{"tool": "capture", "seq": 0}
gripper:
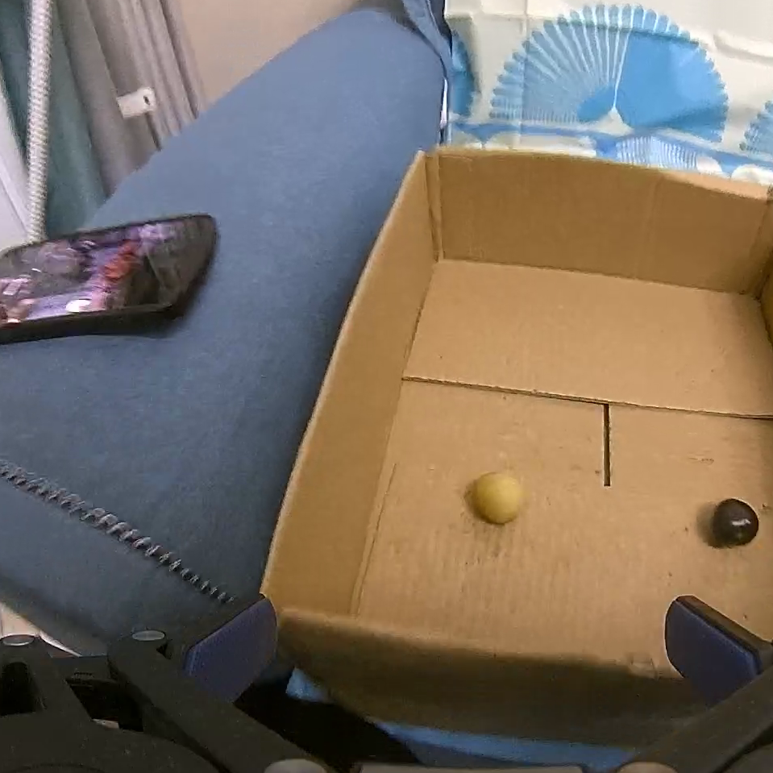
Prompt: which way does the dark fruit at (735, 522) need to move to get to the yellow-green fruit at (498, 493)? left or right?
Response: Left

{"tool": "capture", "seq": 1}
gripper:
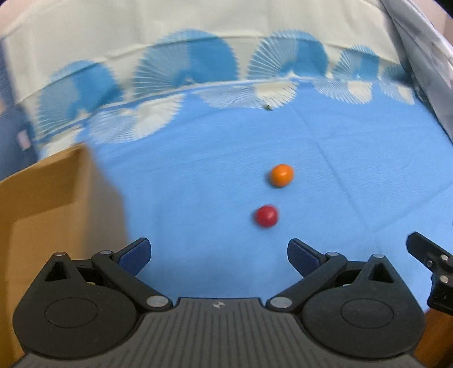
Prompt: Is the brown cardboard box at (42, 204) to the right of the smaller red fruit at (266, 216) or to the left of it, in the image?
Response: Left

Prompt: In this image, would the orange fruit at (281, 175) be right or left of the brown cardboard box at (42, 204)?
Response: Right

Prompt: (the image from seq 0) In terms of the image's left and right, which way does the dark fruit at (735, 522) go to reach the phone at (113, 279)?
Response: Left

